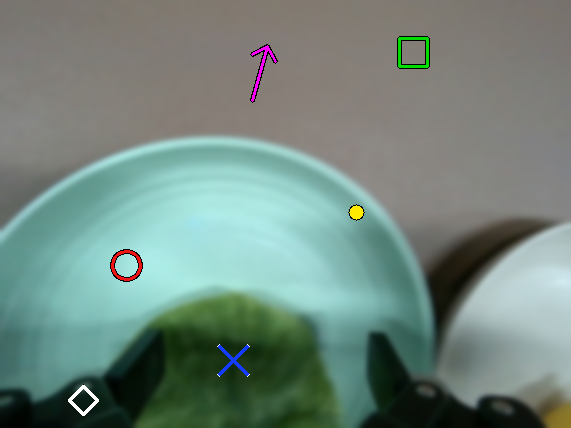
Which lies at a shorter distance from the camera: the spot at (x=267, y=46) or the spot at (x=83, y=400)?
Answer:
the spot at (x=83, y=400)
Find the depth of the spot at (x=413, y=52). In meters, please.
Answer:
0.185 m
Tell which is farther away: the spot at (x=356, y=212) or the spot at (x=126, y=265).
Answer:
the spot at (x=356, y=212)
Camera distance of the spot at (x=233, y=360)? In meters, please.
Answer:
0.162 m
